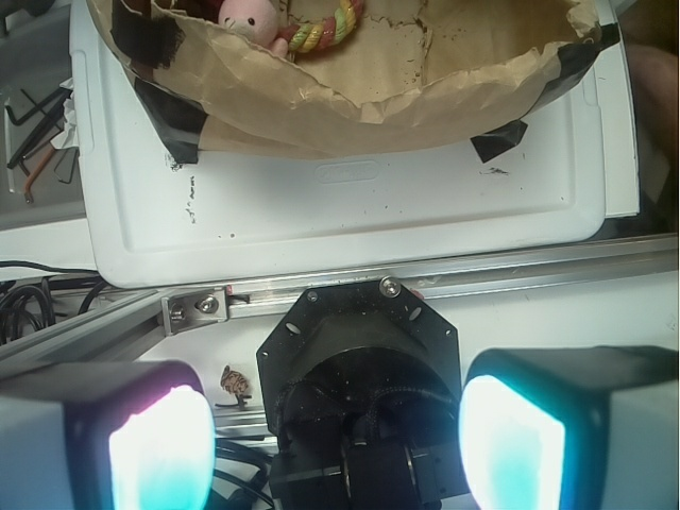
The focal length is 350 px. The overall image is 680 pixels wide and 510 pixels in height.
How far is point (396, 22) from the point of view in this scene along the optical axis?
0.853 feet

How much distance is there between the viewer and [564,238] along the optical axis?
26.9 cm

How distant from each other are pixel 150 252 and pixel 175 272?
0.082 ft

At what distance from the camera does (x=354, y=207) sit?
26.8cm

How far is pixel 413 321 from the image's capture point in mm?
242

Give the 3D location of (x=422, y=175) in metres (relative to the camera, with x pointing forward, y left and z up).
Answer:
(0.269, -0.077, 0.065)

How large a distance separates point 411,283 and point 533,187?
0.410 feet

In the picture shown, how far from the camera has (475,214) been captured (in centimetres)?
27.0

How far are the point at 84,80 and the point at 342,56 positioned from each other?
203 mm

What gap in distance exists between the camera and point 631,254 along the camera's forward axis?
27.1 centimetres

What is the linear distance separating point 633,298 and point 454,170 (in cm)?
19.2

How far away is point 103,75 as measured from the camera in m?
0.261

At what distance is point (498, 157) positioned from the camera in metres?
0.271

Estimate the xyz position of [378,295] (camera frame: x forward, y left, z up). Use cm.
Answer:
(25.1, -4.0, -2.6)
